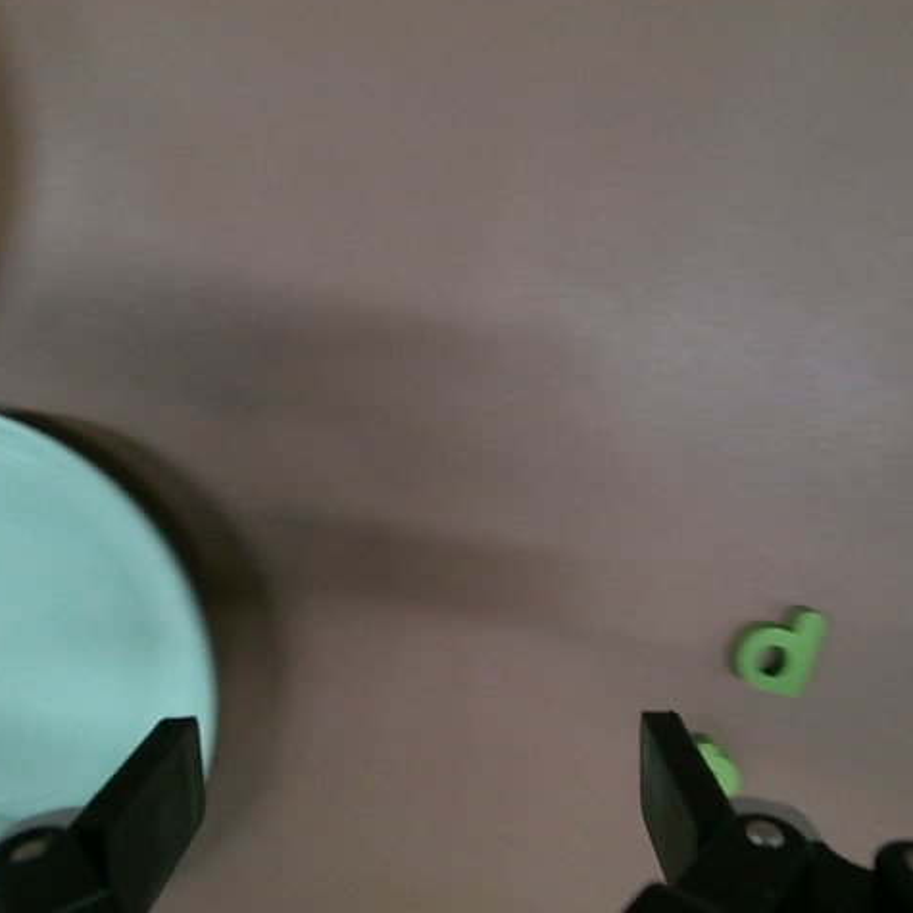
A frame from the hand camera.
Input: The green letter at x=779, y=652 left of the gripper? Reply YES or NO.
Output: NO
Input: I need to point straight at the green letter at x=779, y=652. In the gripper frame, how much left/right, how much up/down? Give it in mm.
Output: 123 mm to the right, then 24 mm down
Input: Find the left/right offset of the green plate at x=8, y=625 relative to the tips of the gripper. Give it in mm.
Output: 159 mm to the left
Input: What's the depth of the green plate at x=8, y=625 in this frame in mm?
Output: 273 mm
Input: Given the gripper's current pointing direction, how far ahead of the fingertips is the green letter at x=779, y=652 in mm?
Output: 101 mm
